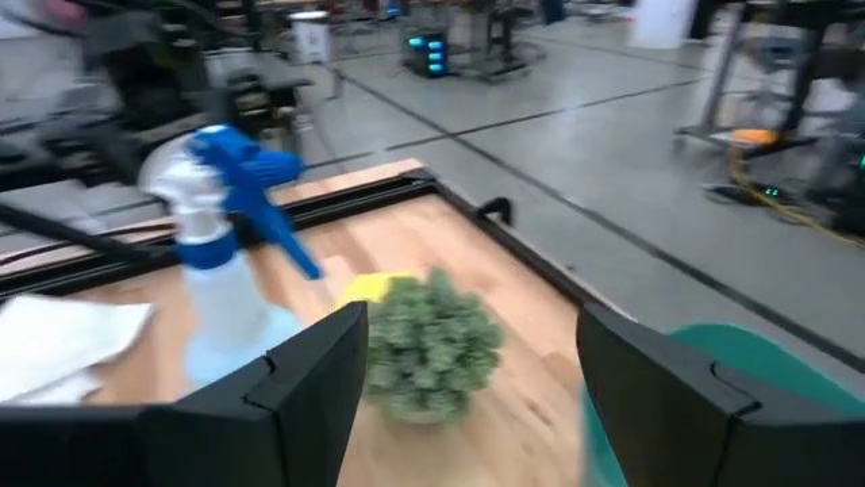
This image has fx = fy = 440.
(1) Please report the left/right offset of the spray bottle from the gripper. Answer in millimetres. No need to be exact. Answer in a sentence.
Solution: In the left-right direction, the spray bottle is displaced from the claw by 137 millimetres to the left.
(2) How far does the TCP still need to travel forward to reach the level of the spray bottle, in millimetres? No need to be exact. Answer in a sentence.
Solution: The gripper's remaining advance to be level with the spray bottle is 153 millimetres.
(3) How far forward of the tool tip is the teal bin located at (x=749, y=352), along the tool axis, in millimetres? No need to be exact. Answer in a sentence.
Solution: Along the tool axis, the teal bin sits beyond the tool tip by 219 millimetres.
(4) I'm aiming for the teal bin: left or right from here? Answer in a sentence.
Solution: To reach the teal bin, the hand has to go right.
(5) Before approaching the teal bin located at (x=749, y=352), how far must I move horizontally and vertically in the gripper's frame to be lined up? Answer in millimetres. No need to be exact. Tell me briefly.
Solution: Shift 257 millimetres to the right and 159 millimetres down.
